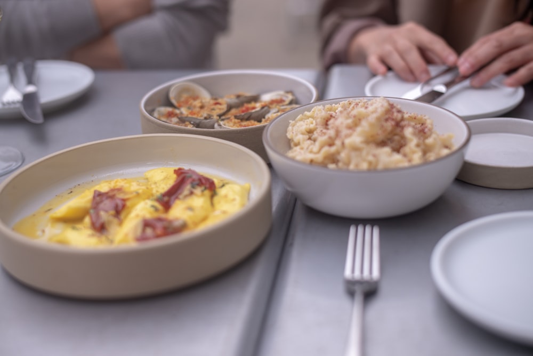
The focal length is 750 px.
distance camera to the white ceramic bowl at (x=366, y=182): 56.4 cm
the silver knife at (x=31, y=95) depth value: 88.2 cm
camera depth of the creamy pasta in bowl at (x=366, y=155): 58.4 cm
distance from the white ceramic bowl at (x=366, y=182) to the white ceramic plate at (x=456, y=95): 34.4 cm
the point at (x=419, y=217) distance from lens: 62.1 cm
